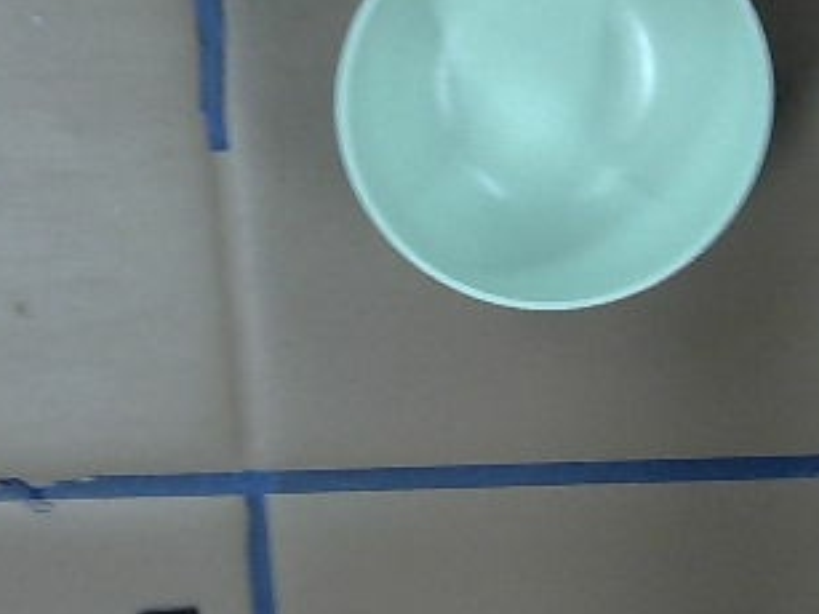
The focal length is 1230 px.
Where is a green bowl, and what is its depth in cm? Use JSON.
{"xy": [558, 78], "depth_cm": 42.9}
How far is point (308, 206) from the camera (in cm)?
45.1
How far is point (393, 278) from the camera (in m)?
0.459
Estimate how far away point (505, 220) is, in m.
0.429
